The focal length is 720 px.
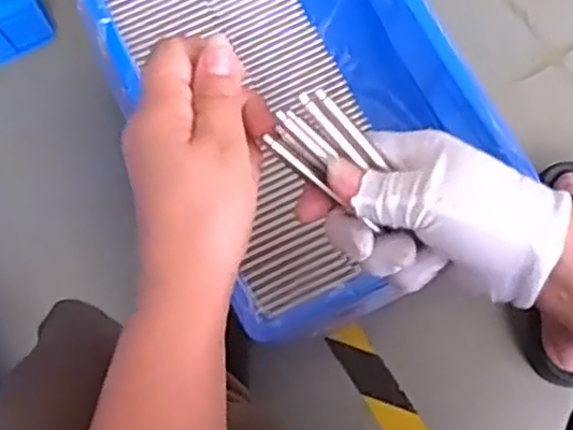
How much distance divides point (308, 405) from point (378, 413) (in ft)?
0.263

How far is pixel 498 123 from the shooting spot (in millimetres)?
665

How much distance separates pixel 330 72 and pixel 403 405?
38.2 centimetres

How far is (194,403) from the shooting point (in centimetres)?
33.1

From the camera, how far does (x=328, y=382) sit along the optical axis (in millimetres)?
826

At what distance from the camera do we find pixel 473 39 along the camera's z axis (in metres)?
0.946

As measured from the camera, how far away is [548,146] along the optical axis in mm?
920

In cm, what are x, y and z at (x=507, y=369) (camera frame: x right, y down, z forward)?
(26.5, 18.3, 86.0)

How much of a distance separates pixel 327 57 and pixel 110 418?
0.532m

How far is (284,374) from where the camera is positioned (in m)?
0.819

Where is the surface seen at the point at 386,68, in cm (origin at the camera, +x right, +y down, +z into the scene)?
(11.2, -16.4, 79.1)

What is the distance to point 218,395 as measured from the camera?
1.133 feet

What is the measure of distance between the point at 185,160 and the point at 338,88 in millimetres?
468

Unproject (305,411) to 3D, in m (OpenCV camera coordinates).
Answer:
(0.023, 0.218, 0.812)

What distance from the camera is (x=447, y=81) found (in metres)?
0.702

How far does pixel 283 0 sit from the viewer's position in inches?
30.57

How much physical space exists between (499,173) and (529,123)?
2.083ft

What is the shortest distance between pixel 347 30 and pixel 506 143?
0.791 ft
